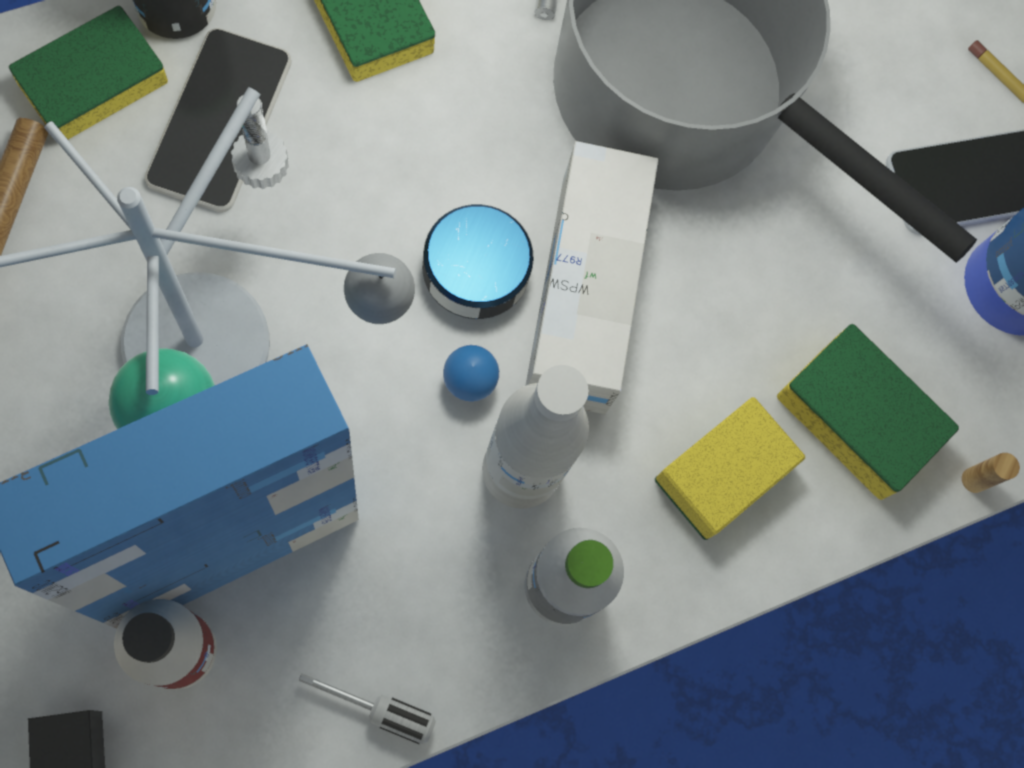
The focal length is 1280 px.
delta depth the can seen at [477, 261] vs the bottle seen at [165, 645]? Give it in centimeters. The can seen at [477, 261] is farther by 18.3 cm.
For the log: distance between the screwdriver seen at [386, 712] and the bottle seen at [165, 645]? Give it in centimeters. I get 17.6 cm.
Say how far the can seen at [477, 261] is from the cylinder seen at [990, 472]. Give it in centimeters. 41.6 cm or so.
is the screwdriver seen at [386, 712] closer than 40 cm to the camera No
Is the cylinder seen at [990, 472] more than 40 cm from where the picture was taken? Yes
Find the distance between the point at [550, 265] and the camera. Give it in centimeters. About 97.1 cm from the camera.
